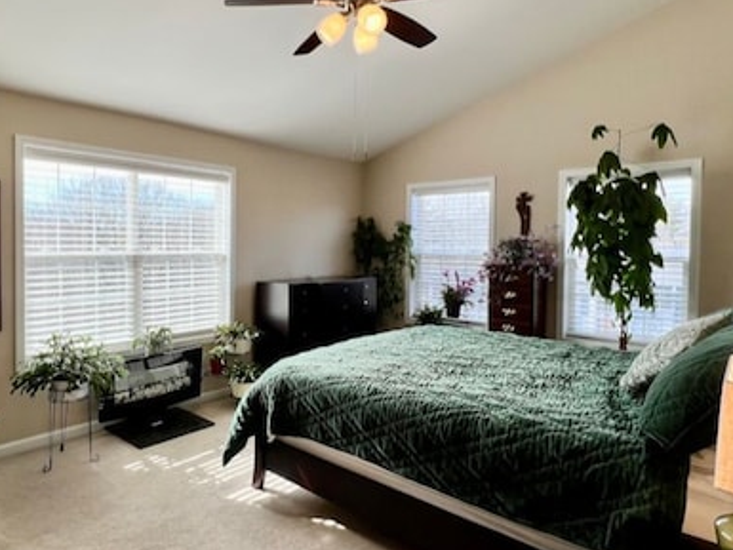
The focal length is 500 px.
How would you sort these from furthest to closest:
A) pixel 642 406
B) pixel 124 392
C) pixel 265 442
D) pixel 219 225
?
pixel 219 225 → pixel 124 392 → pixel 265 442 → pixel 642 406

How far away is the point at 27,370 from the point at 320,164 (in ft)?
11.1

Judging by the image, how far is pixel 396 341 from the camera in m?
3.45

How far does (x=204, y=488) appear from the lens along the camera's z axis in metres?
2.77

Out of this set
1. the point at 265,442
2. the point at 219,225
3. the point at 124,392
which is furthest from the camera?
the point at 219,225

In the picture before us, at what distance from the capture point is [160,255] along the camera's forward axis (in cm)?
385

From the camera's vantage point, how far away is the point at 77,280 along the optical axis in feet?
10.8

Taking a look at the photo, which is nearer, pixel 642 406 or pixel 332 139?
pixel 642 406

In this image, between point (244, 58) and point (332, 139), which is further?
point (332, 139)

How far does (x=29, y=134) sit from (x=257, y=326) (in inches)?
97.0

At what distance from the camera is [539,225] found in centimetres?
469

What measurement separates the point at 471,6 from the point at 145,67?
6.96ft

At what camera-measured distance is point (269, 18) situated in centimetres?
289

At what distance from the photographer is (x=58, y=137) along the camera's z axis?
3.08 meters

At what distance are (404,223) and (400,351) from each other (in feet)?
8.25

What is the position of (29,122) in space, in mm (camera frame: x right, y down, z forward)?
(-2198, -995, 2921)

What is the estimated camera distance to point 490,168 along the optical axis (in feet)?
16.1

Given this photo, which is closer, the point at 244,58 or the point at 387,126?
the point at 244,58

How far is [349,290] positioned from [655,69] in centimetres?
295

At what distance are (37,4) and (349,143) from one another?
3.22m

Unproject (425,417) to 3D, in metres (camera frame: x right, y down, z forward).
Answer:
(0.22, 0.58, 2.17)

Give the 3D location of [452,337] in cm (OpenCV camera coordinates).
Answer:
(54, 42, 363)

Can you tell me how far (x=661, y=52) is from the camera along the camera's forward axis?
162 inches
